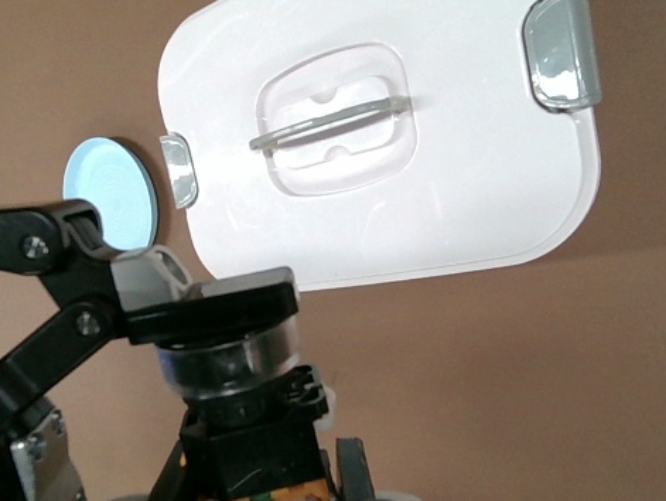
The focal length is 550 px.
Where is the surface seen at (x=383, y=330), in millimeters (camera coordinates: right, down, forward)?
(53, 85, 582)

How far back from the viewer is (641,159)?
0.446m

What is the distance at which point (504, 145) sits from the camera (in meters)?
0.343

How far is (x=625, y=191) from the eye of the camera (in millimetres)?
455

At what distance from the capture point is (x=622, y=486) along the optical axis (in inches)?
19.47

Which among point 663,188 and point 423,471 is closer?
point 663,188

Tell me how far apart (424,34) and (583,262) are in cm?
24.9

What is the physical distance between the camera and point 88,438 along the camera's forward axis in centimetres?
88.1

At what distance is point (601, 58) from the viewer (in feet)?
1.464

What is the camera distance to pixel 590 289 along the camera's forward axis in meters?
0.481

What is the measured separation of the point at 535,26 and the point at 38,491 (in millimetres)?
331

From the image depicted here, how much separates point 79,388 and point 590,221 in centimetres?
78.6

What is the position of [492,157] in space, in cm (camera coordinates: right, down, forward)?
(9.9, -5.7, 34.8)

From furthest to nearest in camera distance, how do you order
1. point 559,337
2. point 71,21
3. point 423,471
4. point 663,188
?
point 71,21
point 423,471
point 559,337
point 663,188

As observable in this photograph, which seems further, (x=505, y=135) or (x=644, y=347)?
(x=644, y=347)

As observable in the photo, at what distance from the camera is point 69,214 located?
15.8 cm

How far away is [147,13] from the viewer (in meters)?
0.660

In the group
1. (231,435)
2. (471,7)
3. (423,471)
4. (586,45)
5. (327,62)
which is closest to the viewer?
(231,435)

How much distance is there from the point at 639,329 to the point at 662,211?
0.099 meters

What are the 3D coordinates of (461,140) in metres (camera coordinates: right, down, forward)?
(0.082, -0.070, 0.355)

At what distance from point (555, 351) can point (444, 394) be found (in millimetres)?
119

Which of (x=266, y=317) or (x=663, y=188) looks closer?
(x=266, y=317)

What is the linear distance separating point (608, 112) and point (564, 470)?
12.77 inches
